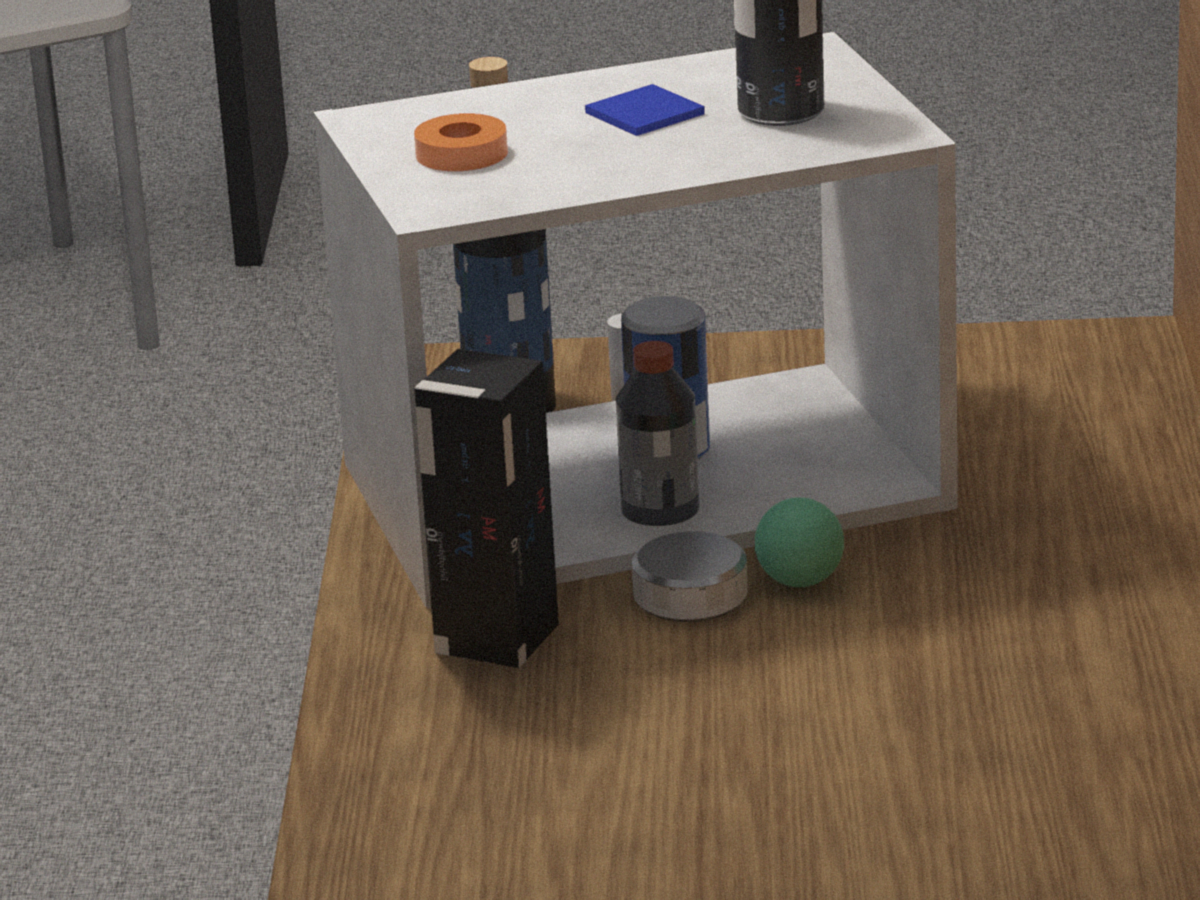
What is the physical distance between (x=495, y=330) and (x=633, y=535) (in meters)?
0.26

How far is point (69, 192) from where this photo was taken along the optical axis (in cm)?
530.2

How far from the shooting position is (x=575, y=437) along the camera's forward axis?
3013 millimetres

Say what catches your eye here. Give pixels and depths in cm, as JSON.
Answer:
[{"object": "can", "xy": [689, 576], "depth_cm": 274.9}, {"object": "tile", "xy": [644, 109], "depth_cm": 284.0}]

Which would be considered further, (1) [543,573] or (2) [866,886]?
(1) [543,573]

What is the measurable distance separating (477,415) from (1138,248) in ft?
8.08

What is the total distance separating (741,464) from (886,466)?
0.11m

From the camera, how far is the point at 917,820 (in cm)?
250.2

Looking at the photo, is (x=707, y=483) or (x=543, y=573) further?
(x=707, y=483)

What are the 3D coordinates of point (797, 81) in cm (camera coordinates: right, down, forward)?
(14.7, -27.5, 279.7)

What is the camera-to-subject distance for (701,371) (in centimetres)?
293.2

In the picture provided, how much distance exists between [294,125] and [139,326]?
778mm

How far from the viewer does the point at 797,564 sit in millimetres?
2763

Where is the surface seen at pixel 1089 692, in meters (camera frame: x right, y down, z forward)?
(0.345, 0.171, 2.641)

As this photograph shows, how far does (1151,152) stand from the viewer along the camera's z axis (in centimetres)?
524.2

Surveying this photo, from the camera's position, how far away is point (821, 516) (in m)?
2.77

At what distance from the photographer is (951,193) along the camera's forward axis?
2782 millimetres

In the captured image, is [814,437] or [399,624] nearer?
[399,624]
